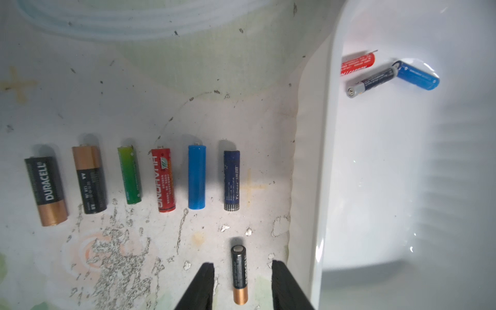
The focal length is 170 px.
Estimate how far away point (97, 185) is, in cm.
13.2
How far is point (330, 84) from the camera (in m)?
0.09
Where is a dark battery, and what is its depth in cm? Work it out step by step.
Location: (42, 166)
Opposite edges: (39, 157), (57, 224)
Apparent span = sqrt((57 - 39)**2 + (224 - 157)**2) = 69 px
Real span ~ 4.8 cm
Depth = focal length * real span / apparent span = 170 * 4.8 / 69 = 11.8 cm
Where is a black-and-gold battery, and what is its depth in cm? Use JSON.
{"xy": [238, 251], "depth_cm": 15.3}
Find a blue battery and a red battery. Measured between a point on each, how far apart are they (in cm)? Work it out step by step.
Blue battery: at (197, 151), depth ~ 13.5 cm
Red battery: at (161, 154), depth ~ 13.2 cm
Gap across the image ~ 2.7 cm
Depth gap = 13.5 - 13.2 = 0.3 cm
Distance = sqrt(gap across the image**2 + depth gap**2) = sqrt(2.7**2 + 0.3**2) = 2.7 cm
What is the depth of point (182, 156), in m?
0.14
